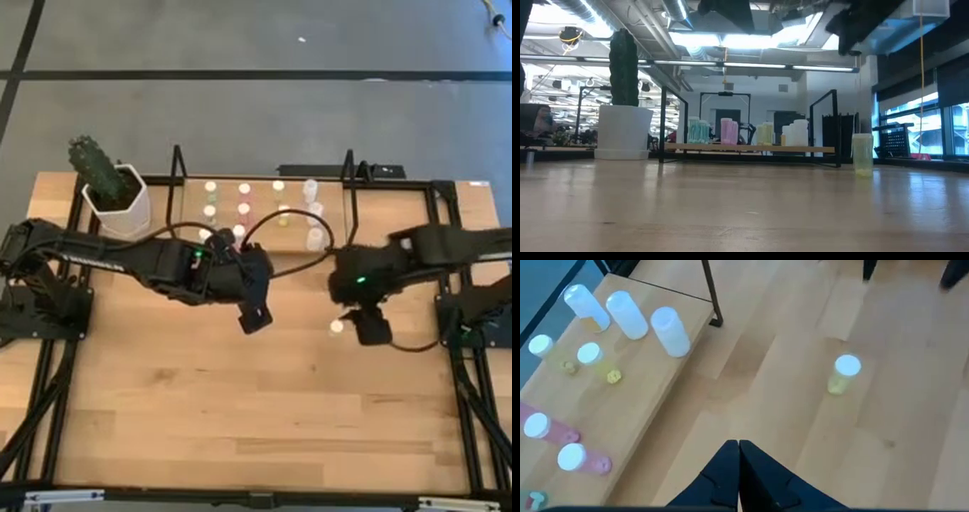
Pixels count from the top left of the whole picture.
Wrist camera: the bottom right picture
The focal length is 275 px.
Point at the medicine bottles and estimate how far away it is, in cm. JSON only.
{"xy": [630, 316], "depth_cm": 34.0}
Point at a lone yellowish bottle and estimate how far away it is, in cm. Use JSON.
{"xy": [845, 373], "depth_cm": 29.8}
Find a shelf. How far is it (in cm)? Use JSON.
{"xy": [651, 388], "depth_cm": 34.8}
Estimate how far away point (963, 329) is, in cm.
35.7
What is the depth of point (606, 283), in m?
0.42
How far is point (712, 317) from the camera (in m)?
0.41
